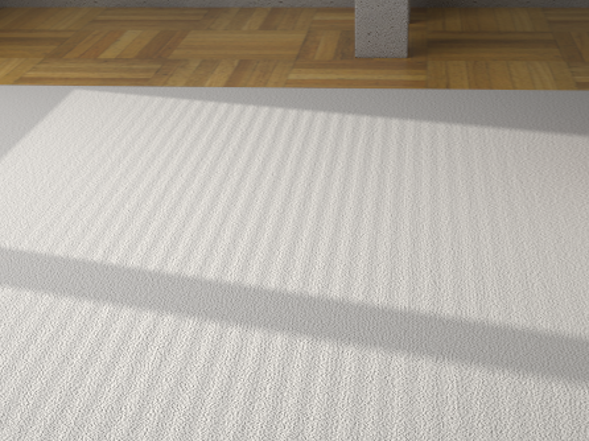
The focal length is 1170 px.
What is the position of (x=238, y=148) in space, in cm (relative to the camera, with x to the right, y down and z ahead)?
(-17, -21, 345)

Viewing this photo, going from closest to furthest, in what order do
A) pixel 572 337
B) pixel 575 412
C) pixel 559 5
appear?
pixel 575 412
pixel 572 337
pixel 559 5

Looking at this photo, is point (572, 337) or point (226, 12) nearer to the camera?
point (572, 337)

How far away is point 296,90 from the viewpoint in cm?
403

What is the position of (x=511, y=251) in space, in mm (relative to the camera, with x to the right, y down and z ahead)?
(500, 70, 2718)

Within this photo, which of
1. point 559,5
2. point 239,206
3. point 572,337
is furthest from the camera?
point 559,5

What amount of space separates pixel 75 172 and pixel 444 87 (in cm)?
139

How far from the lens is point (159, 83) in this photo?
4146mm

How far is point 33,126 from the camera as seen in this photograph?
3.70 meters

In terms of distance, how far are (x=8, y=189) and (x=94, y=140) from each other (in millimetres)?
450

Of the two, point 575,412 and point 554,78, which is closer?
point 575,412

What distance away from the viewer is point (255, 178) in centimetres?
320

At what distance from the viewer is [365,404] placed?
2.10 metres

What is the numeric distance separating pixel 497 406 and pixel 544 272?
590mm

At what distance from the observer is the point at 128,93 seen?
13.2 ft

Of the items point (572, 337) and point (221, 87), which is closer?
point (572, 337)

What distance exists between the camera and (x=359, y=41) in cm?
441

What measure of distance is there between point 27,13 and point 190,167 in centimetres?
239

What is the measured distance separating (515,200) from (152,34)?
2.31 metres

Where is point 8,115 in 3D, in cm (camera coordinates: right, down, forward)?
(-94, -35, 381)

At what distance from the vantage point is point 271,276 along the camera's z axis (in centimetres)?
261

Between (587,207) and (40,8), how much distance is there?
3.30m

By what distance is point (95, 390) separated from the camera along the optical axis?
2162mm
